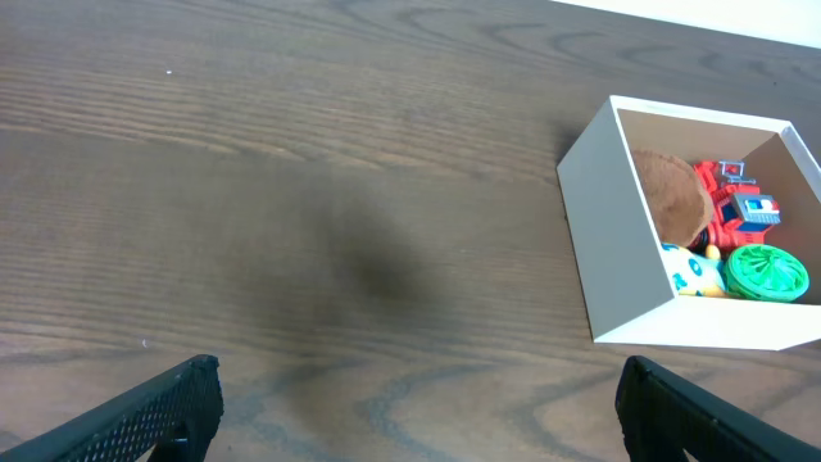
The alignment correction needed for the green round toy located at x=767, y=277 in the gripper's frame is 280 mm to the right and 103 mm down.
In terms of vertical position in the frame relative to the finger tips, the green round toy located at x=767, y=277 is further up.
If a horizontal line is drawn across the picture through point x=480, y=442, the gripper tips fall above it.
